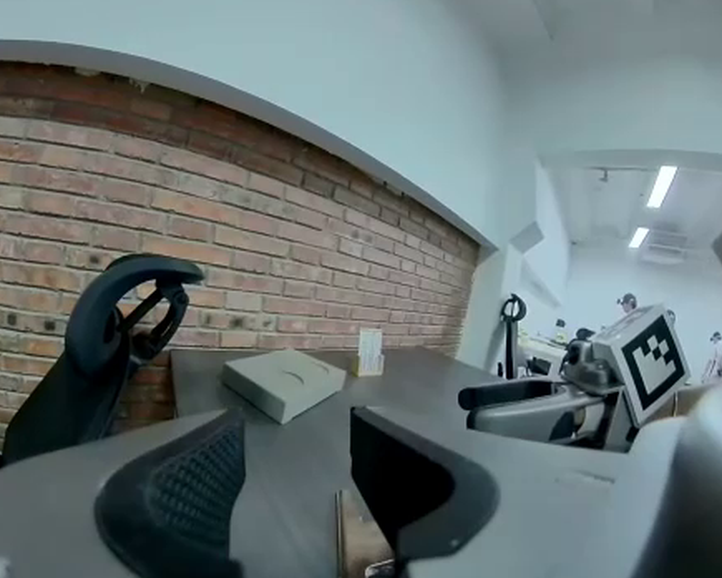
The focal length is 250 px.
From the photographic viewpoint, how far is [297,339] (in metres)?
0.799

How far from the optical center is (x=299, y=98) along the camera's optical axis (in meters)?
0.532

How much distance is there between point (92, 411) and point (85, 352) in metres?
0.051

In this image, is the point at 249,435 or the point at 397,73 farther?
the point at 397,73

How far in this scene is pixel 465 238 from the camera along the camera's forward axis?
154.2cm

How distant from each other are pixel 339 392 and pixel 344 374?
47 millimetres

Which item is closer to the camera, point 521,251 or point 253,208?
point 253,208

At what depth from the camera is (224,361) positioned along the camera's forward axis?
22.21 inches

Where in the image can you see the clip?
[357,558]

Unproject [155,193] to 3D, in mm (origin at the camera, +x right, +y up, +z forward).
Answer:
(-471, 235, 443)

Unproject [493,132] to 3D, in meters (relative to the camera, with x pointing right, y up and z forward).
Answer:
(0.851, 0.939, 1.381)

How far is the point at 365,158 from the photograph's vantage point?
743 mm

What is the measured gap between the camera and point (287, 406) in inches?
15.73

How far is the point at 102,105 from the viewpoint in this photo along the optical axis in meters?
0.304

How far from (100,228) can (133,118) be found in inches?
11.04

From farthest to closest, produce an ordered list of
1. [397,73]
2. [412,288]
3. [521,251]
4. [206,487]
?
1. [521,251]
2. [412,288]
3. [397,73]
4. [206,487]

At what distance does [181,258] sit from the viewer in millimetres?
514

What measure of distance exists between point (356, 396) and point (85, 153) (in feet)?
2.863
